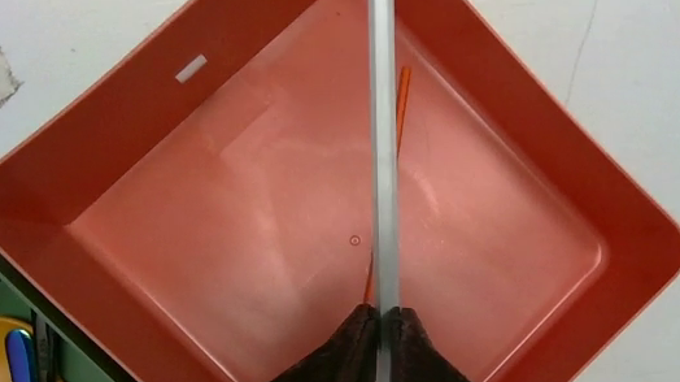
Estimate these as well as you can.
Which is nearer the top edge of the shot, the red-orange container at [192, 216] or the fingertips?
the red-orange container at [192, 216]
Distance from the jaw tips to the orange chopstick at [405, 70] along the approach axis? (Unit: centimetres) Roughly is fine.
~14 cm
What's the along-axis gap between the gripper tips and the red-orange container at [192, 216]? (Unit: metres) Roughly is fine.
~0.08 m
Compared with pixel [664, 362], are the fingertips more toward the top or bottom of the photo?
top
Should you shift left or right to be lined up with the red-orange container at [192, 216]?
left
